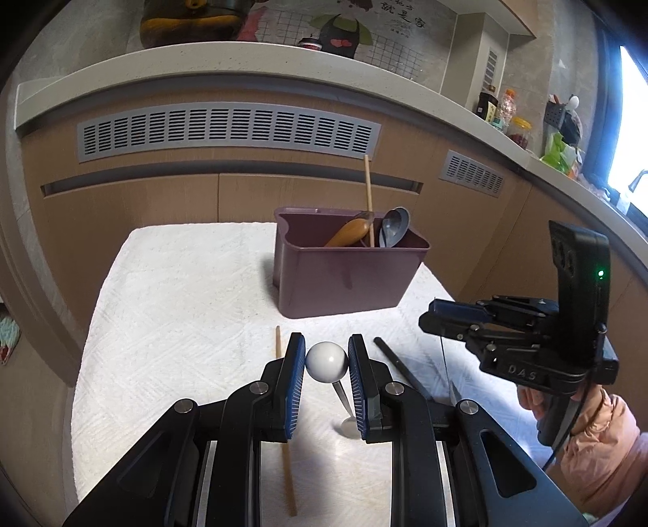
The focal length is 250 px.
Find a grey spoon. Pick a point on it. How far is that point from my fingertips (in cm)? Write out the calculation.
Where the fingertips would meet: at (324, 339), depth: about 13.1 cm
Grey spoon: at (395, 231), depth: about 34.2 cm
Ahead = object depth - fingertip depth = 34.2 - 13.1 = 21.1 cm
Right of the fingertips: about 10.1 cm
Down from the fingertips: about -9.6 cm
Total distance = sqrt(ahead^2 + right^2 + down^2) = sqrt(21.1^2 + 10.1^2 + (-9.6)^2) = 25.3 cm
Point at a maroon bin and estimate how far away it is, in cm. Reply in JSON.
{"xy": [348, 279], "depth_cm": 28.4}
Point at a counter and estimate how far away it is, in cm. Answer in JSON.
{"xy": [487, 130], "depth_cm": 44.1}
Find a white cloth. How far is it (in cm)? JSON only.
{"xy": [182, 307], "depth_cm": 27.2}
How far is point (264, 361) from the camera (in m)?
0.247
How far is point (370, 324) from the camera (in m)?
0.323
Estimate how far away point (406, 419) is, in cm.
6.4
